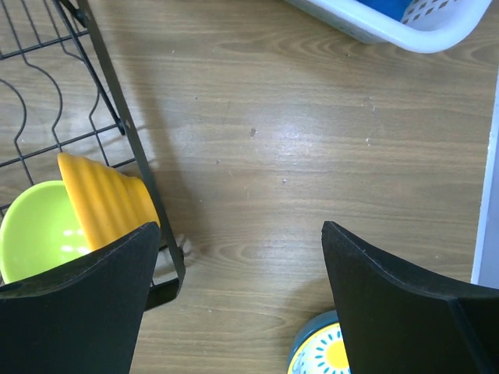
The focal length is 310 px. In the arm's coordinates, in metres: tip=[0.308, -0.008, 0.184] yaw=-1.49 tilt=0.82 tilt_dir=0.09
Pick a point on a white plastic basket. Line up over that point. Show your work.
White plastic basket: at (432, 26)
Where the gripper would land: (248, 199)
Offset right in the image ≈ 0.136 m
Offset up in the image ≈ 0.129 m
Image right, in the arm's axes = (cos(yaw), sin(yaw)) = (cos(-1.49), sin(-1.49)) = (0.081, -0.997)
Image up, in the arm's axes = (-sin(yaw), cos(yaw)) = (0.997, 0.081)
Move = offset right × image right + offset up × image up = 0.136 × (0.081, -0.997) + 0.129 × (0.997, 0.081) = (0.140, -0.125) m
Target = tip + move = (0.308, -0.008) + (0.140, -0.125) = (0.448, -0.133) m
Distance to move = √(0.140² + (-0.125)²) = 0.188 m
Lined up before moving (within 0.02 m)? 0.188 ≥ 0.02, so no
